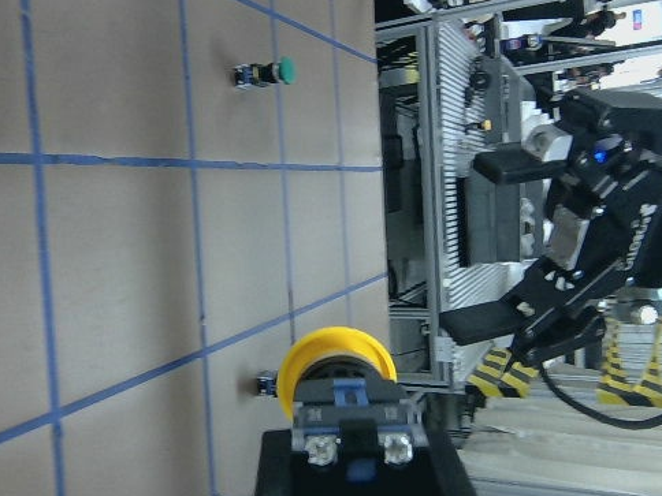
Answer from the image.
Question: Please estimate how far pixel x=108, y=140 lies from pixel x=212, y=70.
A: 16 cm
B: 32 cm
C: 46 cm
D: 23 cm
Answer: D

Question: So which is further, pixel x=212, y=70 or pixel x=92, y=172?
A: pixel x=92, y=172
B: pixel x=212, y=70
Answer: B

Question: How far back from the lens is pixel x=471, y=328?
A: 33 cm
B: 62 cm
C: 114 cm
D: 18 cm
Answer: A

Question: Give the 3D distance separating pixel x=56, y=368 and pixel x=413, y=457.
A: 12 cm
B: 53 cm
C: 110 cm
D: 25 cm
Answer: B

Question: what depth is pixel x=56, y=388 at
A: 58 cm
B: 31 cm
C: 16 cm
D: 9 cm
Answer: A

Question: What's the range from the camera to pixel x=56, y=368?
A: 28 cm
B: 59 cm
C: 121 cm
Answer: B

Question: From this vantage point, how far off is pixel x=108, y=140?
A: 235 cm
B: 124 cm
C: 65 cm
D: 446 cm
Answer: C

